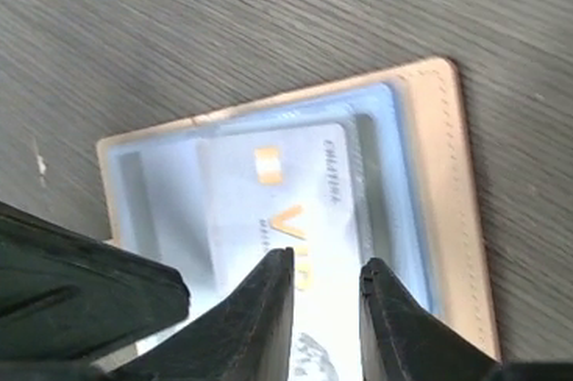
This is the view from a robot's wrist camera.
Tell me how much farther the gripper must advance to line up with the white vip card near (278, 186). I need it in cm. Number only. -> 3.9
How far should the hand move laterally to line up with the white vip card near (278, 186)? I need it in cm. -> 1.4 left
